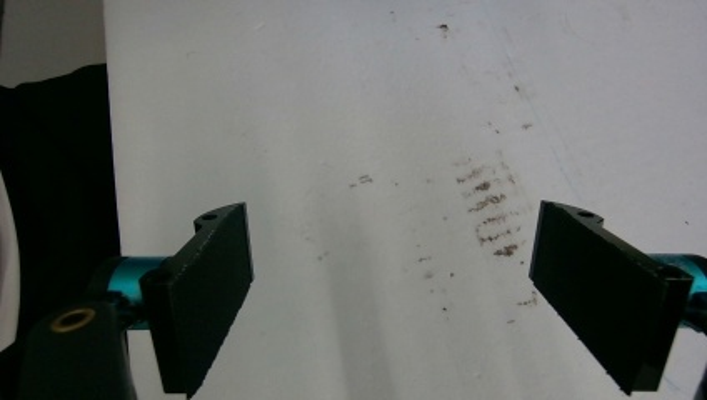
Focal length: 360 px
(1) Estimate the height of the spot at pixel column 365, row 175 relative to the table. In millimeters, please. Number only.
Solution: 0
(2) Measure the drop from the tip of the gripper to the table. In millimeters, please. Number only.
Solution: 121
